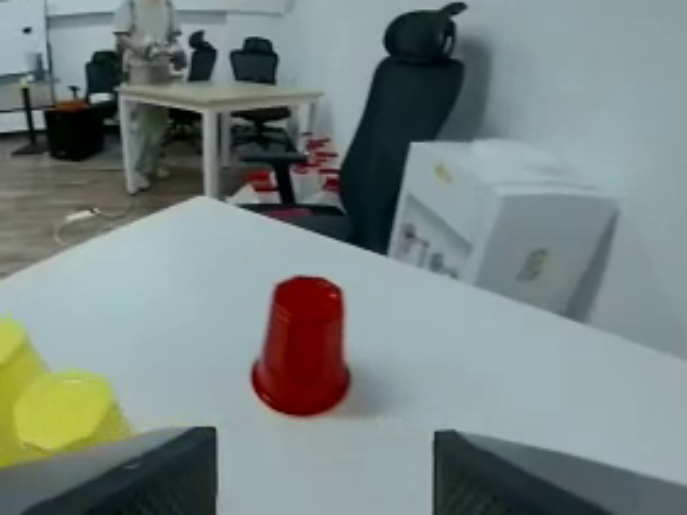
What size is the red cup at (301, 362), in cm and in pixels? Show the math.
Physical size ≈ 9.3 cm
Endpoints: (301, 278), (301, 415)
Size in the image = 415 − 278 = 137 px
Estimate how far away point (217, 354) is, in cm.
28.5
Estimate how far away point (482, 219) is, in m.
0.530
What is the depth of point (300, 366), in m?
0.226
